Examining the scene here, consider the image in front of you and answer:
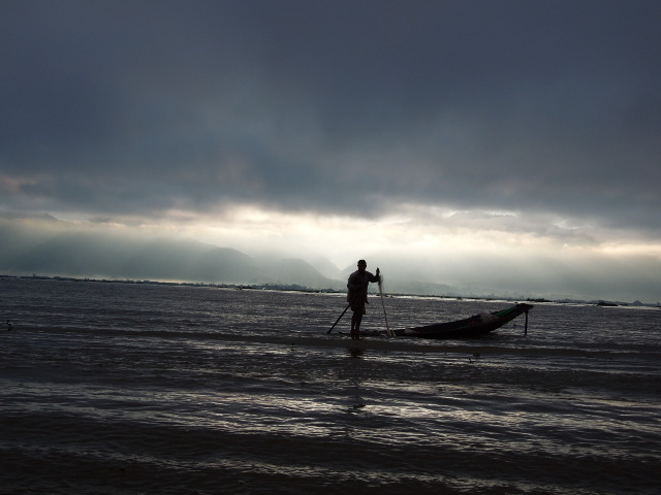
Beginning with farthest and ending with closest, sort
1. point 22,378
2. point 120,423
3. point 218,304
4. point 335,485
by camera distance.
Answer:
point 218,304 > point 22,378 > point 120,423 > point 335,485

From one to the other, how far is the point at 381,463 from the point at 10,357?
416 inches

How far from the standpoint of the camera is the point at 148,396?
7.94 meters

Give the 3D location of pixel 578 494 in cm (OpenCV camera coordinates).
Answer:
(228, 228, 442)

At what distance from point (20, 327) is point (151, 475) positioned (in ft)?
63.0

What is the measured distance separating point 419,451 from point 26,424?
4919 millimetres

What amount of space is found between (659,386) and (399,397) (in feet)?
22.3

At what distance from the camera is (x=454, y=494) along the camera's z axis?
436 centimetres

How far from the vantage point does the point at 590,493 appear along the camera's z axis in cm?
446

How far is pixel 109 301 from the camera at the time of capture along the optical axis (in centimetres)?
5525

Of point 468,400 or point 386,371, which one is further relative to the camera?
point 386,371

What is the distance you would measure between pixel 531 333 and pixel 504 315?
14.2 feet

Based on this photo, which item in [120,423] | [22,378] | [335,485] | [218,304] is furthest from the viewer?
[218,304]

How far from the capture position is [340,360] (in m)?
13.4

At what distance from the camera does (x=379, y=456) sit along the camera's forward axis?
207 inches

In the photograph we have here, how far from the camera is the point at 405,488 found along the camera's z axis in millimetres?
4441

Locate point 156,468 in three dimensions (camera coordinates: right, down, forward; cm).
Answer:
(-171, 217, 471)

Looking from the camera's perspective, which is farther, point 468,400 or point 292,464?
point 468,400

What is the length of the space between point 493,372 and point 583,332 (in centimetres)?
2652

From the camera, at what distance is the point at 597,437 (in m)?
6.32

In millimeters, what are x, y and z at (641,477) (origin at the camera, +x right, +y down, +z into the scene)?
(3181, 2358, 4906)

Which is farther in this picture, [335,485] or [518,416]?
[518,416]

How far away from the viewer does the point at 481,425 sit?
6.71 m
